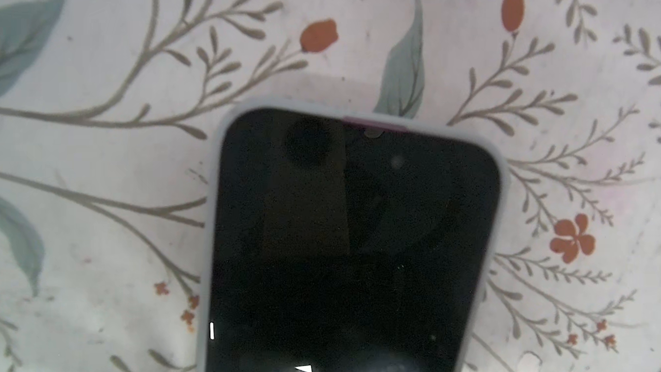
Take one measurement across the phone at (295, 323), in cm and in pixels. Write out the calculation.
True size ≈ 7.6 cm
Edge pixels: (198, 310), (462, 346)
Apparent size = √((462 - 198)² + (346 - 310)²) = 266 px
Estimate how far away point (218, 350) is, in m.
0.093
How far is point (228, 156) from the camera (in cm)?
8.1
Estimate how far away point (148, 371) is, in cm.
10.1
